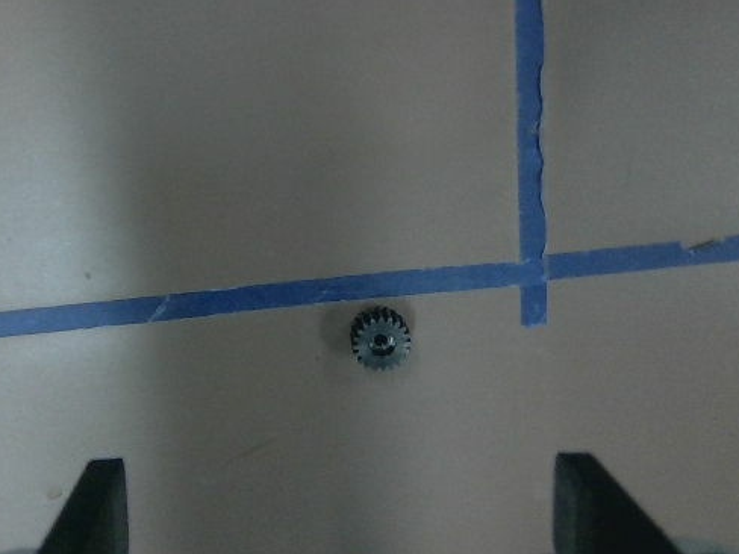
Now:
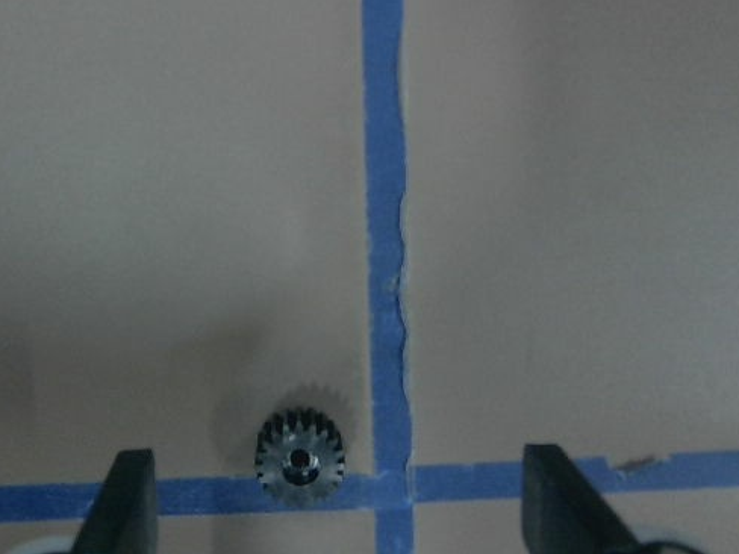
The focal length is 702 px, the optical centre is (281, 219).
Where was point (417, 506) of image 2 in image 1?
[550, 282]
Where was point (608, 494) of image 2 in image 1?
[680, 266]
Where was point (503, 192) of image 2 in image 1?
[612, 58]
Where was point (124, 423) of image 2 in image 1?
[347, 235]
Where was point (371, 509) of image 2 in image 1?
[518, 285]
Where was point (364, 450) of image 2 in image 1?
[513, 245]
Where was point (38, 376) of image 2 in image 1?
[287, 206]
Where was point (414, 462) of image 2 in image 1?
[547, 252]
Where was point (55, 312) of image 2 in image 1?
[298, 161]
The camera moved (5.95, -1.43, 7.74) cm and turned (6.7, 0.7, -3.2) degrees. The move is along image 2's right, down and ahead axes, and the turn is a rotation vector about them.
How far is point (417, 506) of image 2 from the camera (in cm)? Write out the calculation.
In image 1: (550, 282)
Lens distortion: small
With the camera's turn undone = (550, 282) rotated by (-6.7, -0.7, 3.2) degrees = (539, 381)
Disparity in y = 381 - 506 = -125 px
Pixels from centre = 381 - 219 = 162 px
Depth = (focal length × move down - pixels from centre × move ahead) / disparity = (702 × (-1.43) - 162 × 7.74) / (-125) = (-1003.86 - 1253.88) / (-125) = -2257.74 / (-125) = 18.1 cm
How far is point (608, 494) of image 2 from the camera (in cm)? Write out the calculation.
In image 1: (680, 266)
Lens distortion: small
With the camera's turn undone = (680, 266) rotated by (-6.7, -0.7, 3.2) degrees = (670, 371)
Disparity in y = 371 - 494 = -123 px
Pixels from centre = 371 - 219 = 152 px
Depth = (focal length × move down - pixels from centre × move ahead) / disparity = (702 × (-1.43) - 152 × 7.74) / (-123) = (-1003.86 - 1176.48) / (-123) = -2180.34 / (-123) = 17.7 cm
